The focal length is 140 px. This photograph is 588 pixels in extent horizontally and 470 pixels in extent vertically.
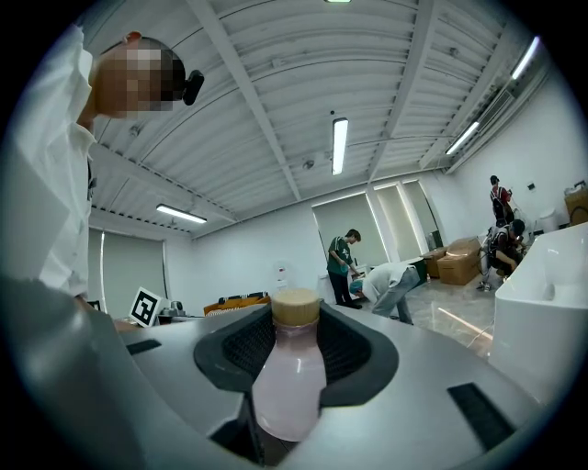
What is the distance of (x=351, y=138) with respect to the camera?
1991mm

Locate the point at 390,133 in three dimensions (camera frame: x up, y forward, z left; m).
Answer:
(1.731, 1.757, -1.583)

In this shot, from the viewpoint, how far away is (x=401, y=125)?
1.69 m

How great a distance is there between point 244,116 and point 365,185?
10.887 feet

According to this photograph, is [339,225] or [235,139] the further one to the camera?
[339,225]

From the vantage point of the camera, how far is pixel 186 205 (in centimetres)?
260.9

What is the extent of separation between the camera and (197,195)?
2.46 meters

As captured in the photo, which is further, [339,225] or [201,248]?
[201,248]

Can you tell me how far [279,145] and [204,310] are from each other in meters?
4.17

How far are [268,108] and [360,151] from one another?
1.95 m

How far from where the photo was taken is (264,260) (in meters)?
3.63

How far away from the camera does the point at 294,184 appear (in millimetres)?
2796

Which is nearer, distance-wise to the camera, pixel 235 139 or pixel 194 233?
pixel 235 139

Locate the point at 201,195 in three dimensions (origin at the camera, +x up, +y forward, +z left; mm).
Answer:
(852, 2505, 1972)

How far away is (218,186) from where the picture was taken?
95.78 inches

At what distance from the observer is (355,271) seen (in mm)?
2572

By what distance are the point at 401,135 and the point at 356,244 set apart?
2.63 metres
